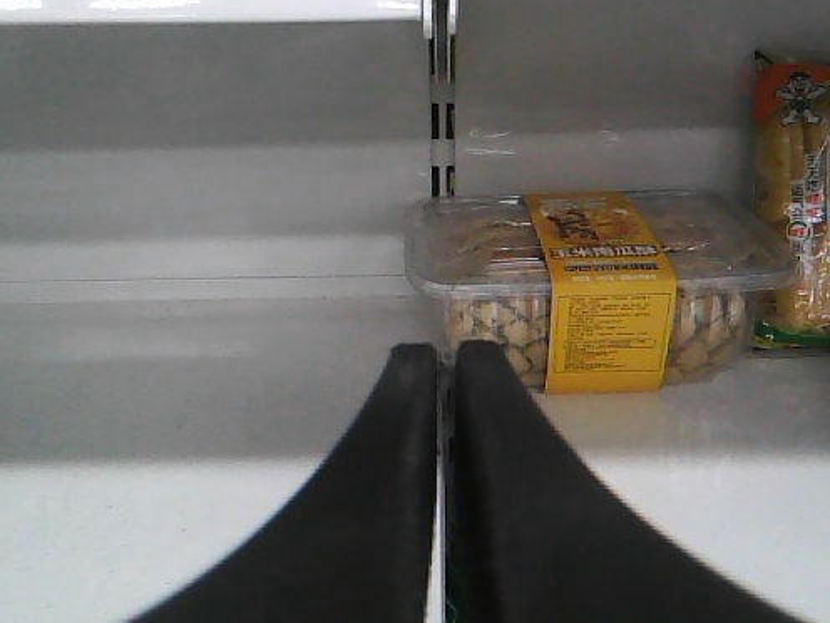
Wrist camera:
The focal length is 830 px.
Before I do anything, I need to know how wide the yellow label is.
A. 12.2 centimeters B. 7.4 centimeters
B. 7.4 centimeters
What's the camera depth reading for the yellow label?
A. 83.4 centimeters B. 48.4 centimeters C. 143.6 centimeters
B. 48.4 centimeters
